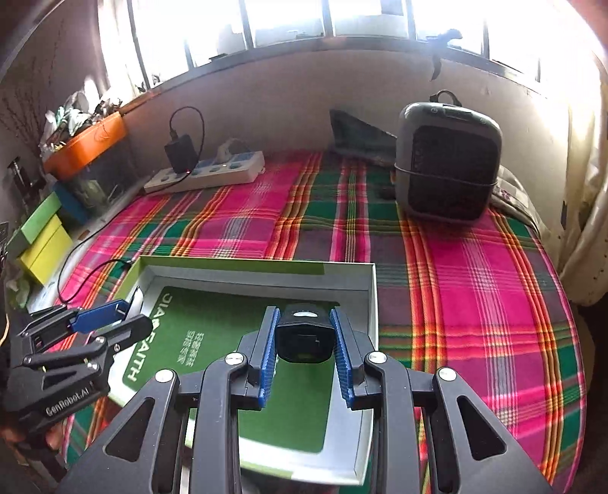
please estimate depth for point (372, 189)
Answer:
300 millimetres.
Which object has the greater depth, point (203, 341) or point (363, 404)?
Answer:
Point (203, 341) is further away.
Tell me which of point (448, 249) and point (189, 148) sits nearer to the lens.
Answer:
It's point (448, 249).
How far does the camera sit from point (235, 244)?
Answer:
Its depth is about 257 millimetres.
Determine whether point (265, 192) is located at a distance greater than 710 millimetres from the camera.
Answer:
No
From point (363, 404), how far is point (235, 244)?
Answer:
I'd say 225 millimetres.
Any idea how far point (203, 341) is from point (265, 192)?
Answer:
Close to 227 millimetres.
